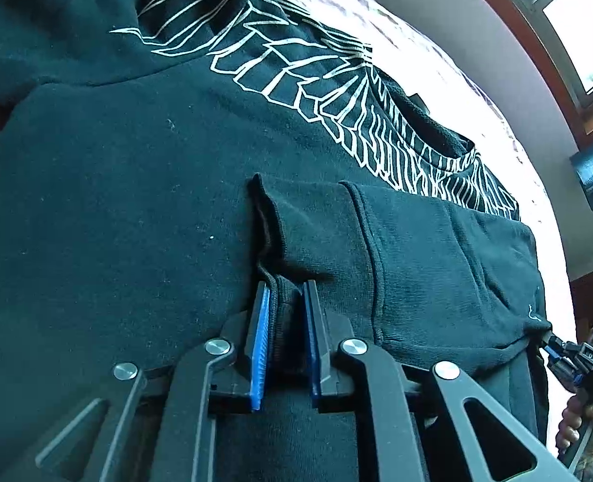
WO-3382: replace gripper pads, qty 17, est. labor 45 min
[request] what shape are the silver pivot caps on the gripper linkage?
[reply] Round, like discs.
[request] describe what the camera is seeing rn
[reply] A dark long-sleeved top with white line patterning near the neck lies spread on a light patterned surface, with one sleeve folded across it, a gripper in the foreground, and part of another gripper and a hand at the right edge.
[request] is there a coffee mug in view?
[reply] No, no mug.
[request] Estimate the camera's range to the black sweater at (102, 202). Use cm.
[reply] ~9.2 centimetres
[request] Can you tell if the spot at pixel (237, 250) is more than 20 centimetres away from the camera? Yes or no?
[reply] no
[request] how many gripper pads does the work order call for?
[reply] The work order calls for 17 gripper pads.
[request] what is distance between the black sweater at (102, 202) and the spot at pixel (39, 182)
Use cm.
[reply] ~2.6 centimetres
